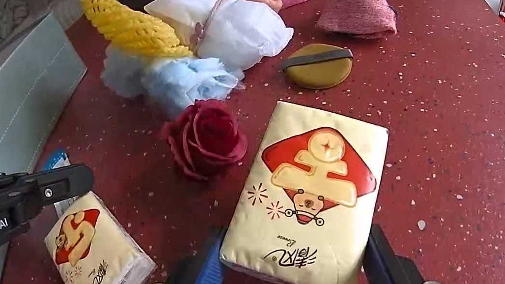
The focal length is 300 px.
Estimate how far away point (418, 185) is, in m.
0.156
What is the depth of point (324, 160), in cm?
11.4
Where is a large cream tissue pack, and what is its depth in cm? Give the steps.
Pixel: (300, 225)
Edges: (247, 180), (372, 218)
Span in pixels = sqrt((372 - 247)^2 + (218 - 180)^2) = 131 px
Actual span: about 4.9 cm
Depth = focal length * actual span / span in pixels = 300 * 4.9 / 131 = 11.2 cm
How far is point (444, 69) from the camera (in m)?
0.208
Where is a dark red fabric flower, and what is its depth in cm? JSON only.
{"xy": [205, 142], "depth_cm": 16.0}
